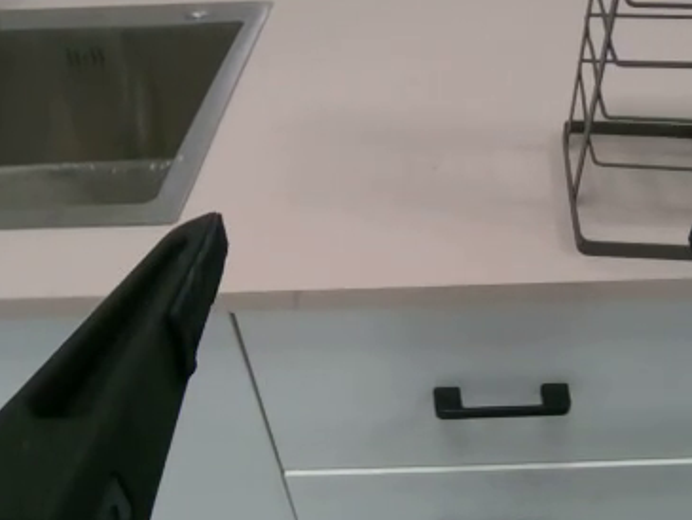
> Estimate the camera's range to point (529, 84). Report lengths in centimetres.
53.1 centimetres
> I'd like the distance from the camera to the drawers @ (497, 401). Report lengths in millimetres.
466 millimetres
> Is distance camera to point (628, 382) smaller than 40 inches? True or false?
True
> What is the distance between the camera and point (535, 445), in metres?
0.511 metres
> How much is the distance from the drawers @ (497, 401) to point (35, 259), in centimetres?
33.6 centimetres
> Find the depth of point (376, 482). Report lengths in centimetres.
55.8 centimetres
